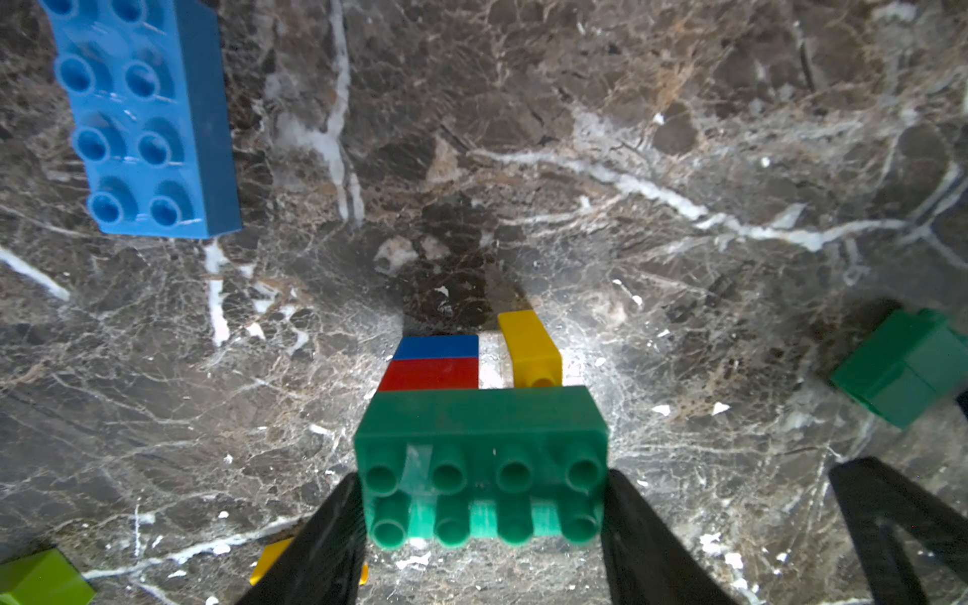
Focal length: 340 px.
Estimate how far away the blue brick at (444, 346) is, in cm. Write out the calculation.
True size ≈ 3.1 cm
Edges: (397, 348), (478, 346)
Size in the image = sqrt((478 - 397)^2 + (348 - 346)^2) = 81 px
Depth = focal length * true size / size in the image = 340 * 3.1 / 81 = 13.0 cm
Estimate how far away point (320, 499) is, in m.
0.162
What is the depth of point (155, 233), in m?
0.105
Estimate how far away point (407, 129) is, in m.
0.119
